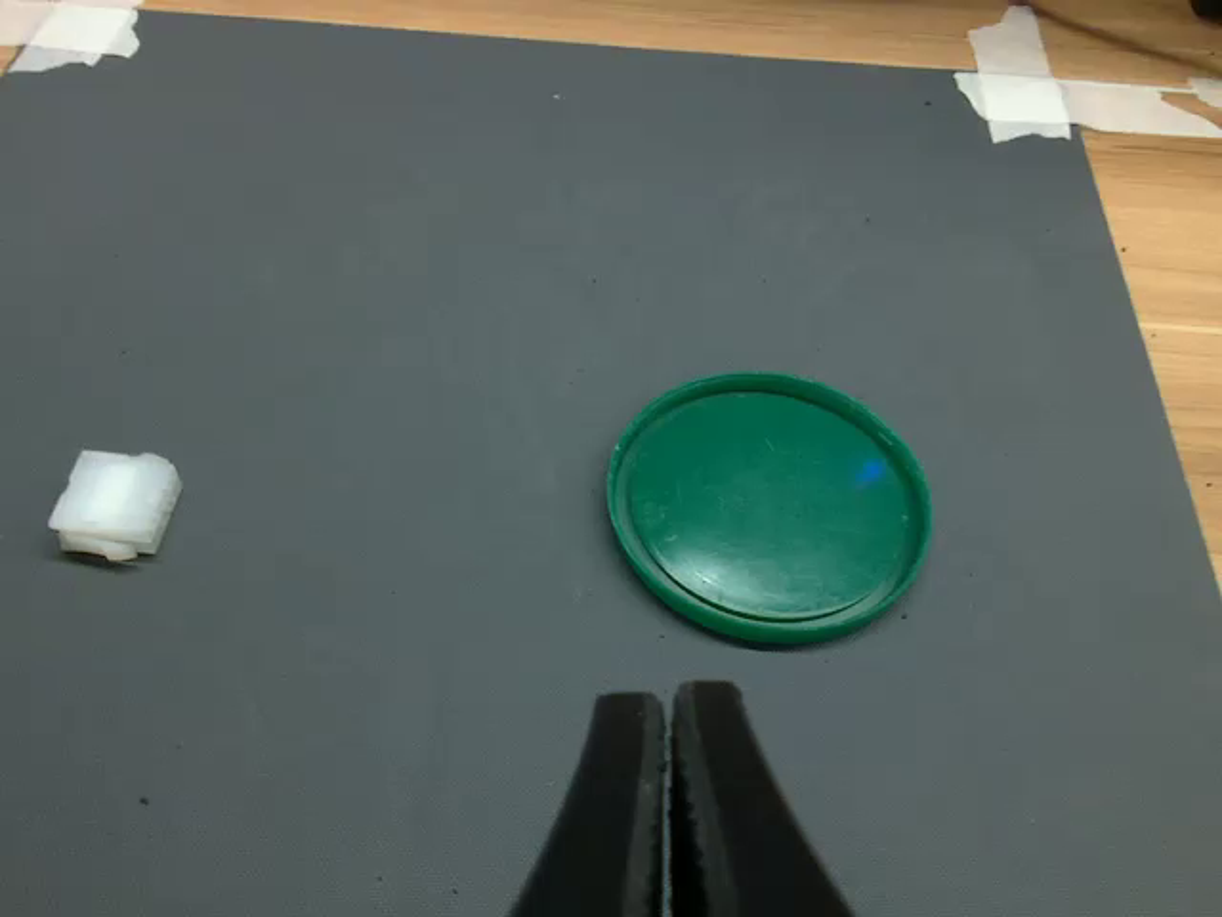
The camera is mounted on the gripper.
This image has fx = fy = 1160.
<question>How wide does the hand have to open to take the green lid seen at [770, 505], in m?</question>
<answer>0.089 metres</answer>
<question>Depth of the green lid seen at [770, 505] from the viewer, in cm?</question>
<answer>32.0 centimetres</answer>
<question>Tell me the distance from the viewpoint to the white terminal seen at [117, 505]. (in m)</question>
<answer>0.310 metres</answer>
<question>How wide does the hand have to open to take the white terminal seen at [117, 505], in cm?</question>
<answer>2.8 centimetres</answer>
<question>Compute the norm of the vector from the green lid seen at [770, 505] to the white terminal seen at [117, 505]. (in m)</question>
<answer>0.175 metres</answer>
